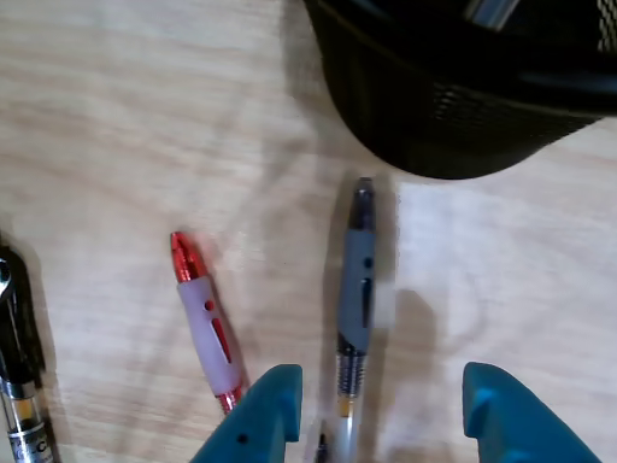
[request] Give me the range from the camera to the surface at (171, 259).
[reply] 0.151 meters
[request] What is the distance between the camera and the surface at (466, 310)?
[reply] 0.142 meters
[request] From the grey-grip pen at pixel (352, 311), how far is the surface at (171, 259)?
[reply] 0.068 meters
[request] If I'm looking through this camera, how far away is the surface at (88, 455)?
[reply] 0.154 meters
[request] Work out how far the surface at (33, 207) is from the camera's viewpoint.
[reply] 0.156 meters
